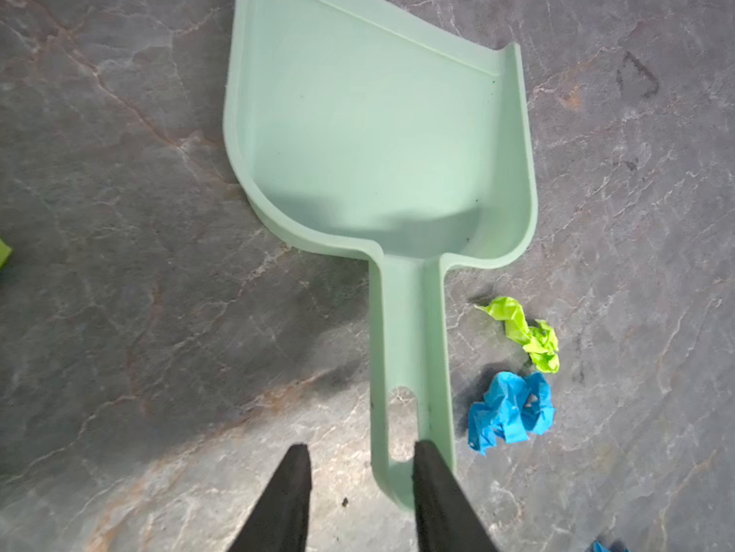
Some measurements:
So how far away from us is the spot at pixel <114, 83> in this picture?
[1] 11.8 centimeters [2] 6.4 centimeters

1

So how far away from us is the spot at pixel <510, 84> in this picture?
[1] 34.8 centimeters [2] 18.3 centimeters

2

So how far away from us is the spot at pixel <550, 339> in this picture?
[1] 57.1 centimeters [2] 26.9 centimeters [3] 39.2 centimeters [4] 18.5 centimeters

4

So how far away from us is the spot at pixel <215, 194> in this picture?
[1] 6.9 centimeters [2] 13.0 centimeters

2

